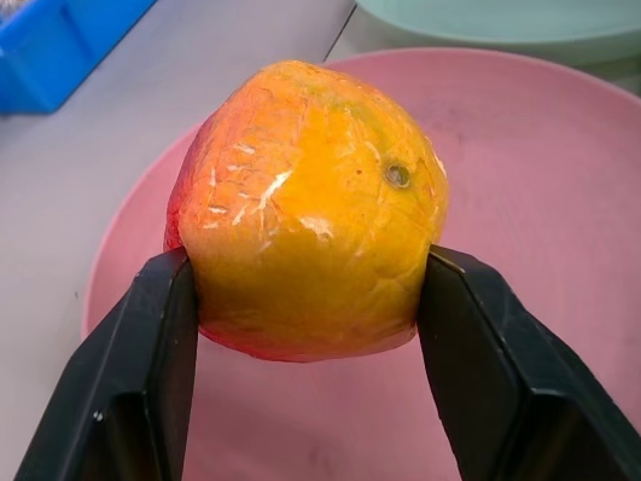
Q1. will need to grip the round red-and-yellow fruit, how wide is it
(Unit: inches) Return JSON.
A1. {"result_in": 2.0}

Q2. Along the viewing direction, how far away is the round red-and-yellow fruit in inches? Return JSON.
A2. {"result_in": 3.1}

